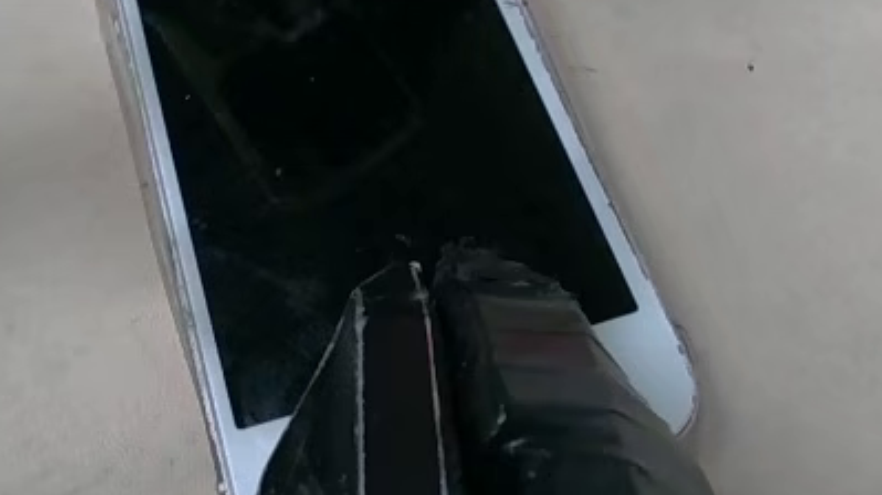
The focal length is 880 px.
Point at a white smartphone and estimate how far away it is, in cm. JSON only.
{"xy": [359, 118], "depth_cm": 12.2}
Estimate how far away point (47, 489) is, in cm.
10.8
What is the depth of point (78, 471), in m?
0.11
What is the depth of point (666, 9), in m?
0.13
